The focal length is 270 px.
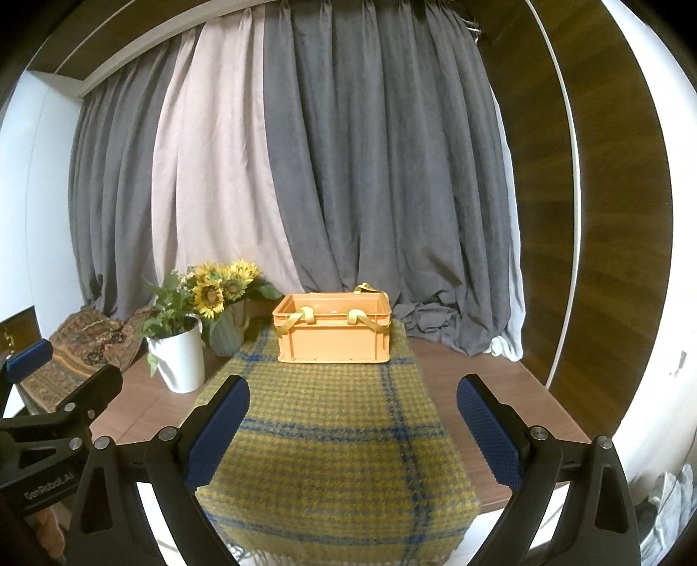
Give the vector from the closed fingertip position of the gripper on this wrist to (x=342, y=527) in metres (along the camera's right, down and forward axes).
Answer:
(-0.013, 0.269, 0.134)

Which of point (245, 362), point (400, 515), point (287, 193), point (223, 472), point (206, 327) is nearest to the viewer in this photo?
point (400, 515)

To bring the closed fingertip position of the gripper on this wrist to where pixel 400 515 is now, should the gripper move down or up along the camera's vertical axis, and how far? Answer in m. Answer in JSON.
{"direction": "down", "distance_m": 0.256}

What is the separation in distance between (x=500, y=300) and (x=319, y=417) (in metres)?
0.54

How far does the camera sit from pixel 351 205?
750 millimetres

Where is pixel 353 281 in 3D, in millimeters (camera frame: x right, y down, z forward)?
(5, -54, 827)

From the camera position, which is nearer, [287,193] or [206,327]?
[206,327]

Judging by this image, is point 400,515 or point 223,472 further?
point 223,472

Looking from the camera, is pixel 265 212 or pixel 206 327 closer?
pixel 206 327

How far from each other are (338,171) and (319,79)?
0.31 metres

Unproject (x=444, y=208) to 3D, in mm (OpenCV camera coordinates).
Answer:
(248, -243, 657)

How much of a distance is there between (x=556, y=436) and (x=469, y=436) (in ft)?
0.63

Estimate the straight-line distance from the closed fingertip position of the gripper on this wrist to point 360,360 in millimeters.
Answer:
557

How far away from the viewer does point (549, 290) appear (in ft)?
1.69

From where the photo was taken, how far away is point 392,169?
70.8cm

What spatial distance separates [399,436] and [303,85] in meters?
0.92

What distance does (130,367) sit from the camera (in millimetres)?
596

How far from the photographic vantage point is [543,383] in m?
0.52

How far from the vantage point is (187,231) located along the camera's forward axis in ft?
2.38

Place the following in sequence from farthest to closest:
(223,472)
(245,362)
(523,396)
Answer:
(245,362) → (523,396) → (223,472)

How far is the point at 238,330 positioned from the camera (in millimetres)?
715

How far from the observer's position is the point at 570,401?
0.41 metres

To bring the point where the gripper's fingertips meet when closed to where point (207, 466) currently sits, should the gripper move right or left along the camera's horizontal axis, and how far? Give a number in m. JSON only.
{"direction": "left", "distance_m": 0.048}

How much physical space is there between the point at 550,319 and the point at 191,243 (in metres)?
1.03

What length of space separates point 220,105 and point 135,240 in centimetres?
56.8

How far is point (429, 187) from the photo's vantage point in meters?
0.65

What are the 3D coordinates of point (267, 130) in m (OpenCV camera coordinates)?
(-0.266, -0.534, 0.697)
